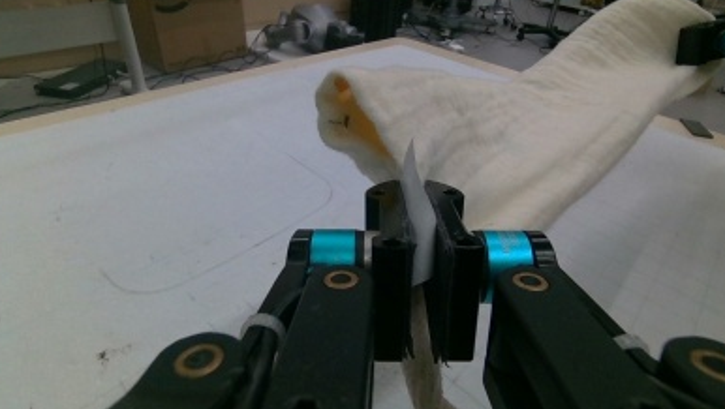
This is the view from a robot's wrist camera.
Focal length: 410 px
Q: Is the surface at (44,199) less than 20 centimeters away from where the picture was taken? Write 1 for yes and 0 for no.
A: 0
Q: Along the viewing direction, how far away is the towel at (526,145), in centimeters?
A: 19.2 centimeters.
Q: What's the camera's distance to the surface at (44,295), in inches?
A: 7.9 inches.
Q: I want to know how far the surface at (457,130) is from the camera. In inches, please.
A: 7.1 inches.
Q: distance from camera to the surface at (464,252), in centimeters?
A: 7.7 centimeters.
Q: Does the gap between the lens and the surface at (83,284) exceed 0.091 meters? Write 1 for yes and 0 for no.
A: 1
